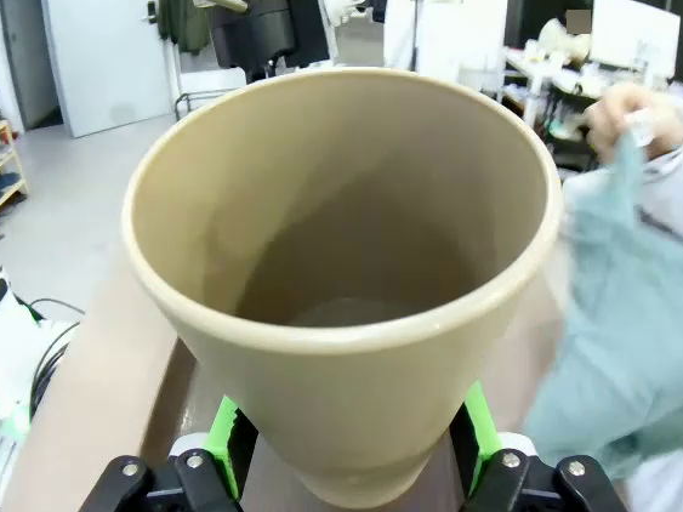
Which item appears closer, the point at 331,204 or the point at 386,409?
the point at 386,409

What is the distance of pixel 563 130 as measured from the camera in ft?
7.434

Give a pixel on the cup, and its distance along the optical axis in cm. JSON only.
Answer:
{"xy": [342, 250], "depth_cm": 13.9}

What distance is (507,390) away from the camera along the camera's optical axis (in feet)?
1.319

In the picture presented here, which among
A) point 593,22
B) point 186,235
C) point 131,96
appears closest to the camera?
point 186,235

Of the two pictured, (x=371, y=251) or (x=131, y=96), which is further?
(x=131, y=96)

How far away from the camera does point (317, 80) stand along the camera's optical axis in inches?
4.11

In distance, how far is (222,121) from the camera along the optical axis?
0.322 feet

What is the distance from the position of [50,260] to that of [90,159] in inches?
53.46

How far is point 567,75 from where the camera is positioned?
2.221 m

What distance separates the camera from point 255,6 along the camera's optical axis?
26.8 cm

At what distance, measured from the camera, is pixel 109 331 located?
47.2 cm

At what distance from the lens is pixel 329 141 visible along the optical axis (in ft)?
0.377

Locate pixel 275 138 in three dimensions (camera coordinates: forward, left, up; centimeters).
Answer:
(11.0, 1.7, 3.0)

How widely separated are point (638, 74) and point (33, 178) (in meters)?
4.394

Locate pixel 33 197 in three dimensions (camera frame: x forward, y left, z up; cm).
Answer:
(261.5, 222.1, 44.3)

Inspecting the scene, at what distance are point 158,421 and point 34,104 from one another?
509.3cm

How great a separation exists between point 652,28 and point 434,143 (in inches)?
113.34
